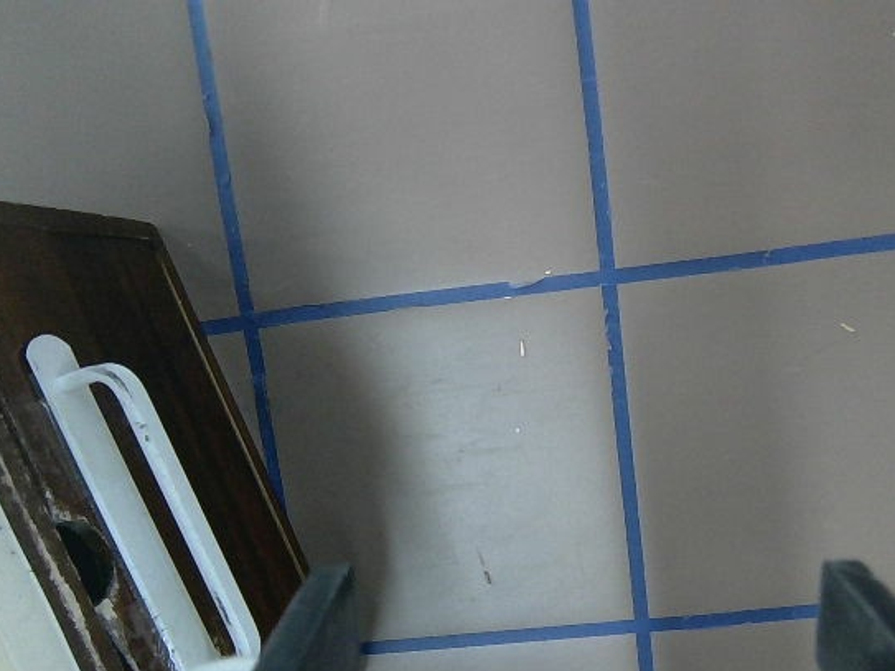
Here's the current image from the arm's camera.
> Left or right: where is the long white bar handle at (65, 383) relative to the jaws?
left
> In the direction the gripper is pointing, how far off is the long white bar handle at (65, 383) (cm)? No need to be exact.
18 cm
